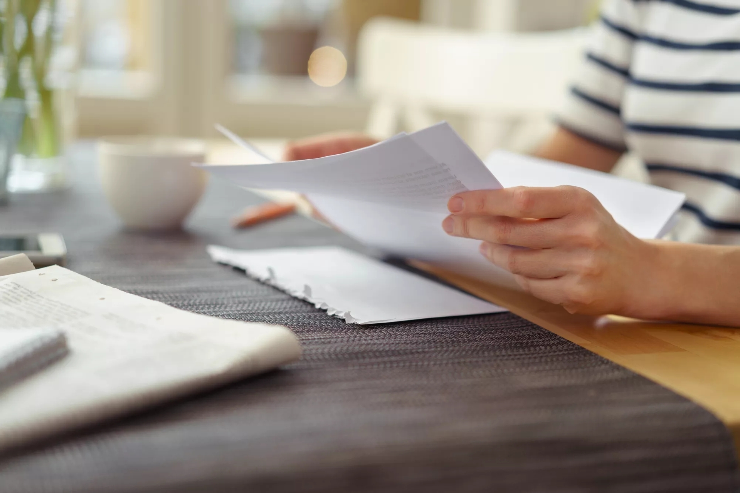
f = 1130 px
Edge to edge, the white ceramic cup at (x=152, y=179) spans nine centimetres.
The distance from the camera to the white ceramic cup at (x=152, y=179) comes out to one hundred centimetres.
